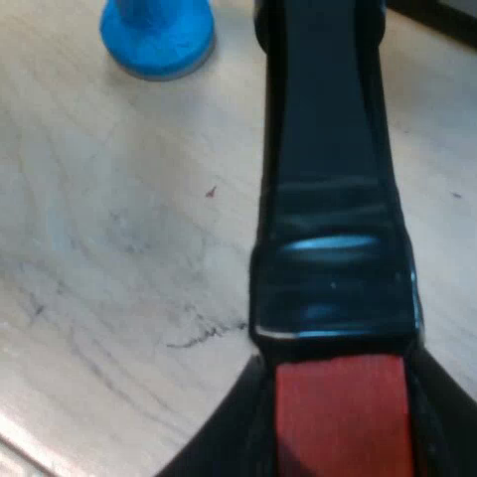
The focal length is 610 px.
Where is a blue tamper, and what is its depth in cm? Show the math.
Location: (157, 35)
Endpoints: (102, 40), (214, 40)
Size in the image = 214 − 102 = 112 px
Real size ≈ 4.9 cm
Distance = focal length × real size ÷ size in the image = 610 × 4.9 ÷ 112 = 26.7 cm
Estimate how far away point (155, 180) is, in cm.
26.3
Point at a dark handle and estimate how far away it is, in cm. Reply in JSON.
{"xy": [331, 199], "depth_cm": 9.5}
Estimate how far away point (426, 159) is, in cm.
26.7
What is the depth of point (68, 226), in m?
0.26
